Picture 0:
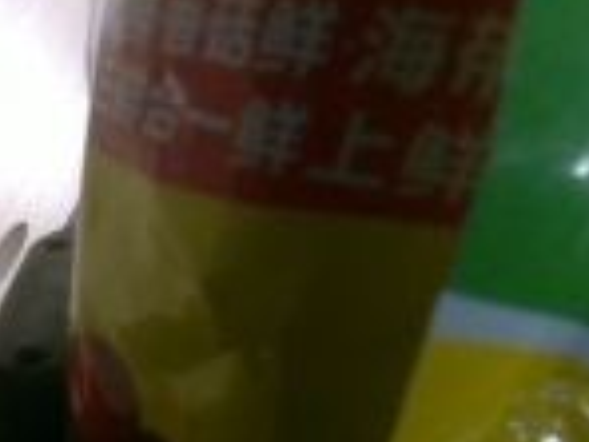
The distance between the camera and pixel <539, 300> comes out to 5.9 cm.
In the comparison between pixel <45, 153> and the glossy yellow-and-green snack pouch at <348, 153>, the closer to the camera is the glossy yellow-and-green snack pouch at <348, 153>.
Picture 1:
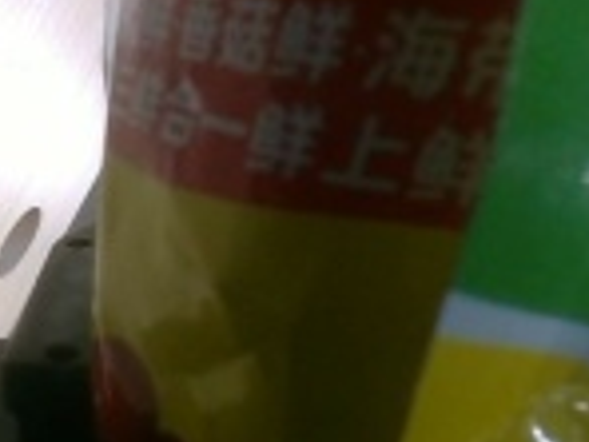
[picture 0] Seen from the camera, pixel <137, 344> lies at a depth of 6.4 cm.
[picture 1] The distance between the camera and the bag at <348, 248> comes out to 5.5 cm.
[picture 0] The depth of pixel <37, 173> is 51.3 cm.
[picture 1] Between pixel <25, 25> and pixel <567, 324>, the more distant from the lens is pixel <25, 25>.
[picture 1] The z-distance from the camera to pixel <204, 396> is 6.2 cm.
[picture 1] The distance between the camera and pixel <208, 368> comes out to 6.1 cm.
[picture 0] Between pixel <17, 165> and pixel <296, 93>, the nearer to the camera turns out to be pixel <296, 93>.
